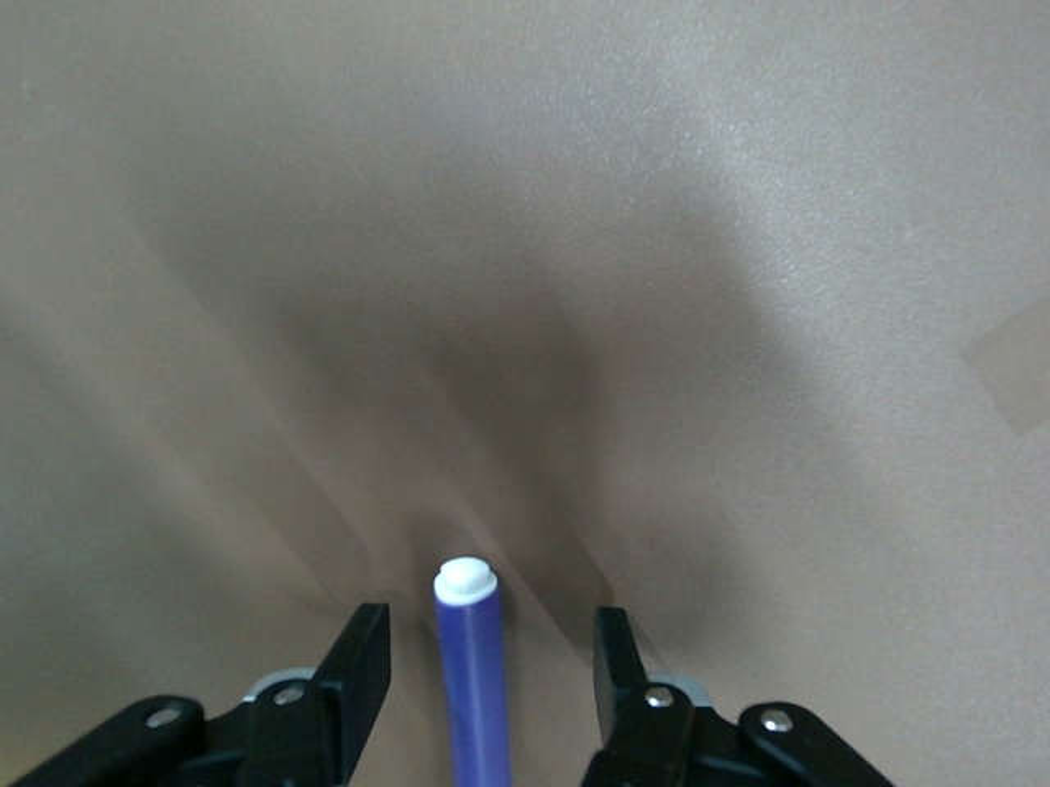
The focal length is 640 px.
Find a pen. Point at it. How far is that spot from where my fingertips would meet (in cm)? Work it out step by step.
Where the fingertips would meet: at (490, 640), depth ≈ 16.4 cm
Pen: at (474, 671), depth ≈ 15.0 cm
Ahead = object depth - fingertip depth = 15.0 - 16.4 = -1.4 cm
Right of the fingertips ≈ -0.3 cm
Down from the fingertips ≈ 0.2 cm
Total distance = √(ahead² + right² + down²) = √((-1.4)² + (-0.3)² + 0.2²) = 1.4 cm
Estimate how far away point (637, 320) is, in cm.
13.2
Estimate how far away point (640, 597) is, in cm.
14.9
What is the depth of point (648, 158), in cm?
12.4
